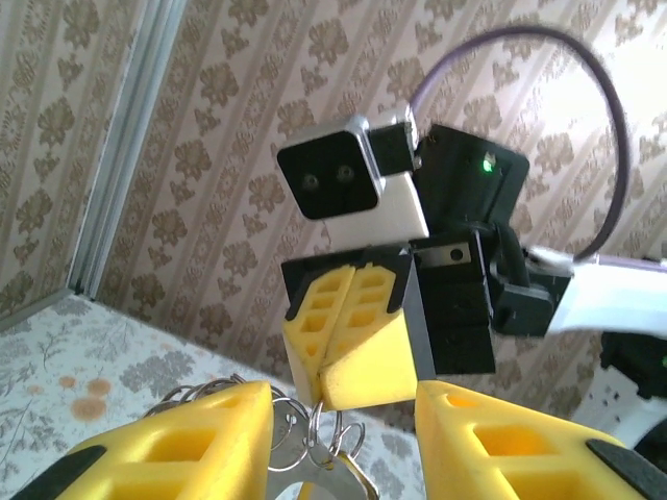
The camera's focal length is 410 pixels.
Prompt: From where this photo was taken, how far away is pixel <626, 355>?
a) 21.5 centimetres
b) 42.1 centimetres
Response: b

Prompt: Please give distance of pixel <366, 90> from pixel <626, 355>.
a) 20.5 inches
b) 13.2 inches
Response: a

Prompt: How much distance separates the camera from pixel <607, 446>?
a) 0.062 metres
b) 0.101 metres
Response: a

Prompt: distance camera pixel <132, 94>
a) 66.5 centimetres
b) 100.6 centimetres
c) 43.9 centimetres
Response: a

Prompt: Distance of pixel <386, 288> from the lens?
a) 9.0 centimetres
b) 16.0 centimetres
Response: b

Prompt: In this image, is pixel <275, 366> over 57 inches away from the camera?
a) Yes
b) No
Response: b

